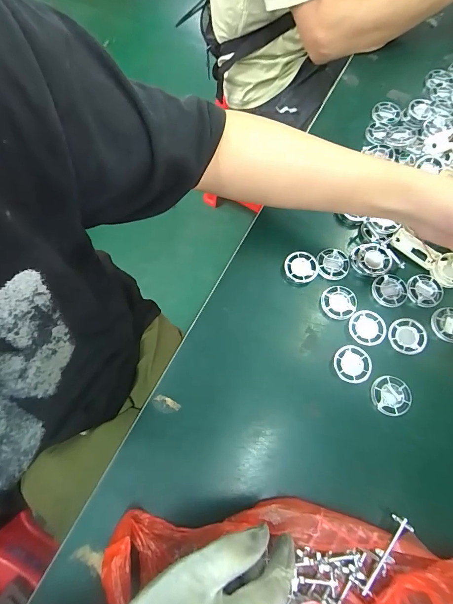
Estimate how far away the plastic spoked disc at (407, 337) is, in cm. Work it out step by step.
Edges: (388, 336), (427, 336)
Actual size ≈ 4.2 cm
Size in the image = 427 - 388 = 39 px
Focal length ≈ 320 px
Depth = focal length × actual size / size in the image = 320 × 4.2 / 39 = 34.5 cm
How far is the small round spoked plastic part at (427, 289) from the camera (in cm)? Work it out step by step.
Edges: (407, 291), (443, 291)
Actual size ≈ 4.2 cm
Size in the image = 443 - 407 = 36 px
Depth = focal length × actual size / size in the image = 320 × 4.2 / 36 = 37.3 cm
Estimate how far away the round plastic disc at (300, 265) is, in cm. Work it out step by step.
Edges: (283, 267), (318, 267)
Actual size ≈ 4.2 cm
Size in the image = 318 - 283 = 35 px
Depth = focal length × actual size / size in the image = 320 × 4.2 / 35 = 38.4 cm
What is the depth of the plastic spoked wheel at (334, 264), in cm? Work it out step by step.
Edges: (317, 264), (349, 264)
Actual size ≈ 3.8 cm
Size in the image = 349 - 317 = 32 px
Depth = focal length × actual size / size in the image = 320 × 3.8 / 32 = 38.0 cm
